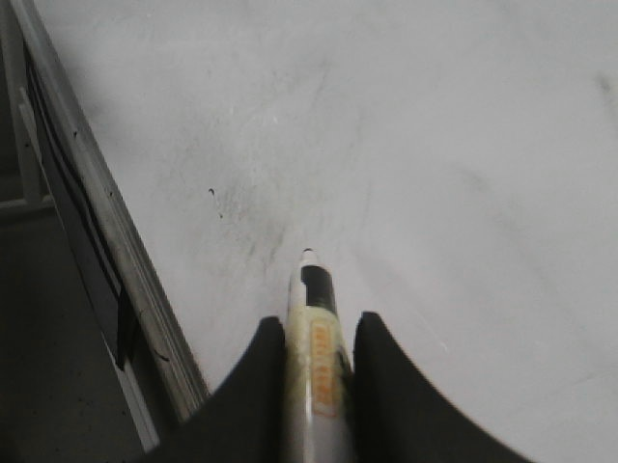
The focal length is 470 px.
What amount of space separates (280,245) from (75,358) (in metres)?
1.055

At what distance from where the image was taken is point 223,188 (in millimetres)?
288

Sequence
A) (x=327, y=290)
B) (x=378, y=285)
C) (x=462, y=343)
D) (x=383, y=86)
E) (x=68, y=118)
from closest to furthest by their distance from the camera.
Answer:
(x=327, y=290) < (x=462, y=343) < (x=378, y=285) < (x=383, y=86) < (x=68, y=118)

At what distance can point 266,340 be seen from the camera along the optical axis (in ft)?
0.320

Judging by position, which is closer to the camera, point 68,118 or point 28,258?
point 68,118

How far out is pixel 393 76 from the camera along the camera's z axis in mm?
265

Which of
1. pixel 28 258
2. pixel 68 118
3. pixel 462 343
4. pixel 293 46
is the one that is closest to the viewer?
pixel 462 343

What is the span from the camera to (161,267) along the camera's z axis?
0.953ft

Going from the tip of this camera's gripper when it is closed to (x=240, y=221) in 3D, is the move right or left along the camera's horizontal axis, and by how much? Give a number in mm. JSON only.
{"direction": "left", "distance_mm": 43}

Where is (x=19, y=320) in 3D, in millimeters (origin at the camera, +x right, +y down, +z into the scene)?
(-691, 234, 1124)

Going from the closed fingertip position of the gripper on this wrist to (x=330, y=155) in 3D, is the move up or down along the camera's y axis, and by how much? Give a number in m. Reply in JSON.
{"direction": "up", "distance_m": 0.069}

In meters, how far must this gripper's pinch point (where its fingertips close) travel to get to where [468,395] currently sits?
0.123

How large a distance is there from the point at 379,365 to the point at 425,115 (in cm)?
19.1

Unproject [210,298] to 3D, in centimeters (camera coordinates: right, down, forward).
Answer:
(-5.8, 4.4, 27.1)

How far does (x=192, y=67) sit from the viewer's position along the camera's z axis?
1.067 ft

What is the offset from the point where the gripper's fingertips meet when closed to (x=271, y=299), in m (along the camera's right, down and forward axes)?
(-0.023, 0.011, 0.140)

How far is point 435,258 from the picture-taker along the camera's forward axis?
23.0cm

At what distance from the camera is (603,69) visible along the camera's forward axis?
225 millimetres

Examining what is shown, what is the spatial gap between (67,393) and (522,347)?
1122 millimetres

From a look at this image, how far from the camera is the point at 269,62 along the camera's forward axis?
0.986 feet

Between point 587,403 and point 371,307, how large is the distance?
0.320 feet

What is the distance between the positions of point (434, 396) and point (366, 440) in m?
0.017

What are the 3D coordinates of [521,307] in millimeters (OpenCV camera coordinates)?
(93, 38, 211)

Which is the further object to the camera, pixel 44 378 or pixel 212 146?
pixel 44 378

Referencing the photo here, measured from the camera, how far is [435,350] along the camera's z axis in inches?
8.62

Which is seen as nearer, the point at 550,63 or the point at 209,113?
the point at 550,63

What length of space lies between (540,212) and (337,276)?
0.101 m
